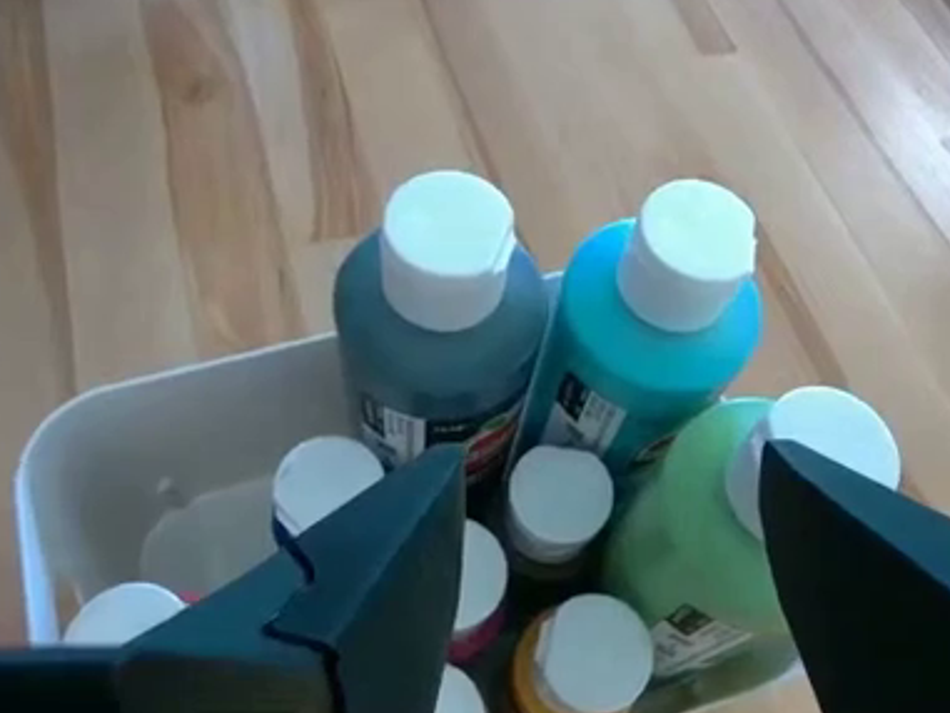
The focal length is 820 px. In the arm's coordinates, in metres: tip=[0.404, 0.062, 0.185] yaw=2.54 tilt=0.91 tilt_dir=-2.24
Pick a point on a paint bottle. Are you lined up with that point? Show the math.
Paint bottle: at (440, 300)
Where the gripper would land if it went straight down: (563, 633)
Error right in the picture ≈ -0.031 m
Error up in the picture ≈ 0.054 m
Picture right, in the arm's axes = (cos(yaw), sin(yaw)) = (cos(2.54), sin(2.54)) = (-0.824, 0.566)
Picture up, in the arm's axes = (-sin(yaw), cos(yaw)) = (-0.566, -0.824)
Move = error right × picture right + error up × picture up = -0.031 × (-0.824, 0.566) + 0.054 × (-0.566, -0.824) = (-0.005, -0.062) m
New position = tip + move = (0.404, 0.062) + (-0.005, -0.062) = (0.399, 0.000) m
Distance to move = √((-0.005)² + (-0.062)²) = 0.062 m
Lined up (within 0.02 m)? 0.062 ≥ 0.02, so no
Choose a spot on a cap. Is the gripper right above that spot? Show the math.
Cap: at (450, 215)
Where the gripper would land if it went straight down: (563, 633)
Error right in the picture ≈ -0.031 m
Error up in the picture ≈ 0.068 m
Picture right, in the arm's axes = (cos(yaw), sin(yaw)) = (cos(2.54), sin(2.54)) = (-0.824, 0.566)
Picture up, in the arm's axes = (-sin(yaw), cos(yaw)) = (-0.566, -0.824)
Move = error right × picture right + error up × picture up = -0.031 × (-0.824, 0.566) + 0.068 × (-0.566, -0.824) = (-0.013, -0.074) m
New position = tip + move = (0.404, 0.062) + (-0.013, -0.074) = (0.391, -0.012) m
Distance to move = √((-0.013)² + (-0.074)²) = 0.075 m
Lined up (within 0.02 m)? 0.075 ≥ 0.02, so no
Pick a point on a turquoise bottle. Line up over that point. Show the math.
Turquoise bottle: at (654, 330)
Where the gripper would land if it went straight down: (563, 633)
Error right in the picture ≈ 0.017 m
Error up in the picture ≈ 0.059 m
Picture right, in the arm's axes = (cos(yaw), sin(yaw)) = (cos(2.54), sin(2.54)) = (-0.824, 0.566)
Picture up, in the arm's axes = (-sin(yaw), cos(yaw)) = (-0.566, -0.824)
Move = error right × picture right + error up × picture up = 0.017 × (-0.824, 0.566) + 0.059 × (-0.566, -0.824) = (-0.047, -0.039) m
New position = tip + move = (0.404, 0.062) + (-0.047, -0.039) = (0.357, 0.023) m
Distance to move = √((-0.047)² + (-0.039)²) = 0.061 m
Lined up to begin with (within 0.02 m)? 0.061 ≥ 0.02, so no
